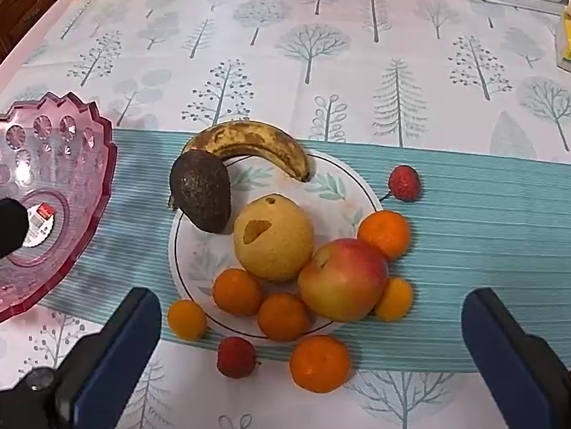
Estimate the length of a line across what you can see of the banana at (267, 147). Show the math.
Actual size ≈ 11.4 cm
Edge pixels: (202, 131), (308, 158)
Size in the image = sqrt((308 - 202)^2 + (158 - 131)^2) = 109 px
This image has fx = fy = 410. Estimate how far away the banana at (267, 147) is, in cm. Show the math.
Depth = focal length * actual size / size in the image = 410 * 11.4 / 109 = 42.9 cm
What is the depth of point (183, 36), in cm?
56.7
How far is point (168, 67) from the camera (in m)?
0.526
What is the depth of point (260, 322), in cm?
31.1
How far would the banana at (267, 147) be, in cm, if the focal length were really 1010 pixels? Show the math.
Depth = focal length * actual size / size in the image = 1010 * 11.4 / 109 = 105.6 cm
